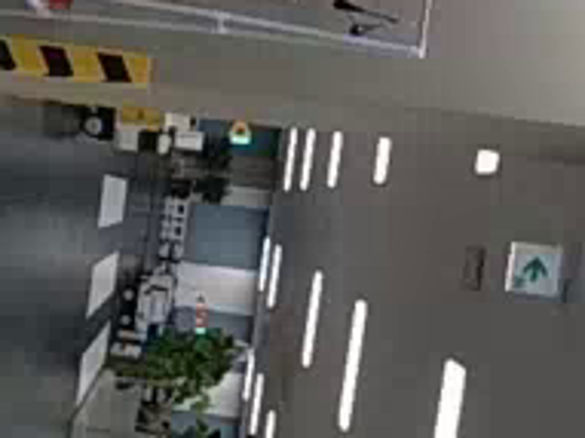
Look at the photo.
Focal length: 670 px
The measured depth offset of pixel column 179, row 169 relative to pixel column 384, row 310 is 3.7 m.
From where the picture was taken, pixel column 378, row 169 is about 6.8 m away.
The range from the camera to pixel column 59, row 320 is 5.3 m.
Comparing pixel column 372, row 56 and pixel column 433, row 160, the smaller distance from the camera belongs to pixel column 372, row 56.
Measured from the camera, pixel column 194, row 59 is 2.1 m away.
